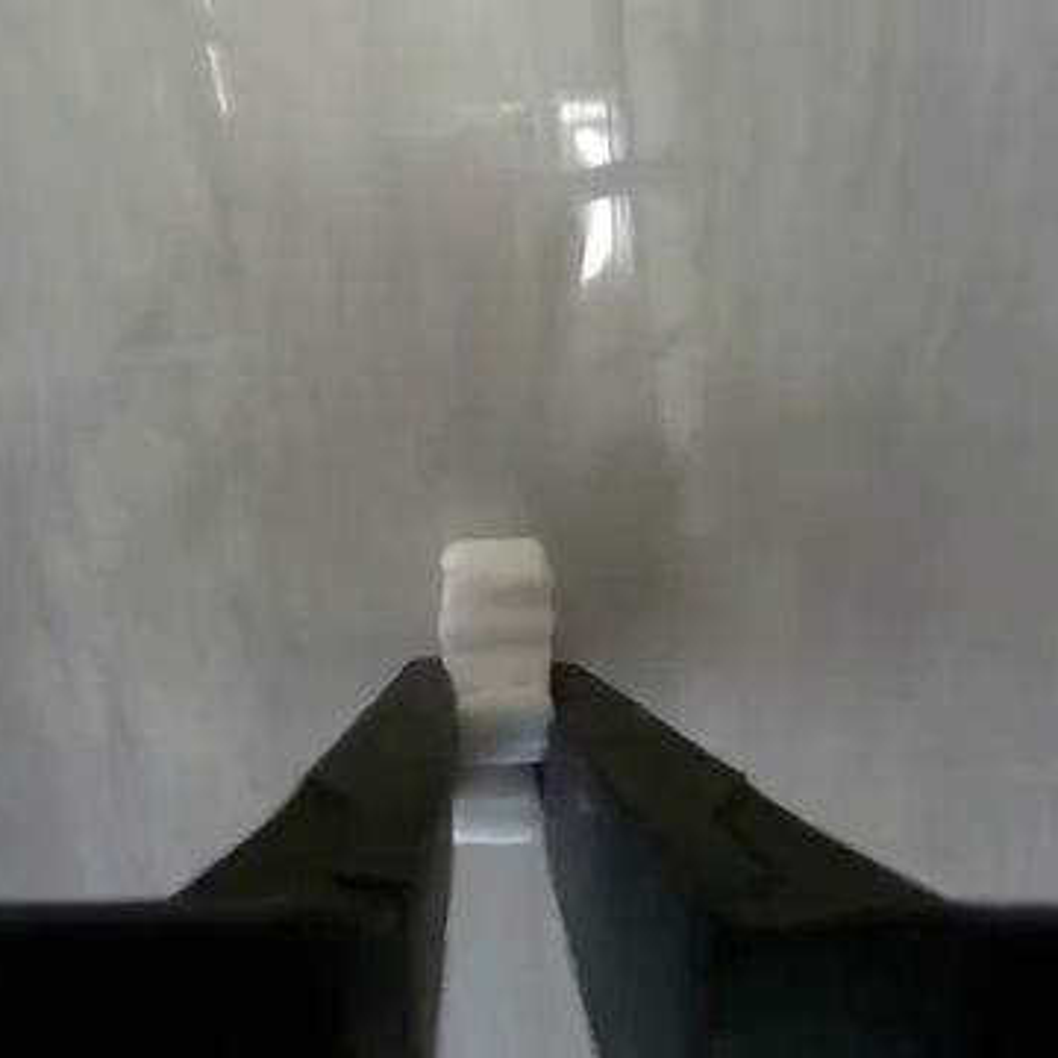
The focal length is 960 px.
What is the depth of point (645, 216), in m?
0.100
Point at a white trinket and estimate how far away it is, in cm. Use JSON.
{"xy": [489, 639], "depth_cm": 10.3}
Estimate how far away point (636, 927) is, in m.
0.073
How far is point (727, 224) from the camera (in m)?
0.100
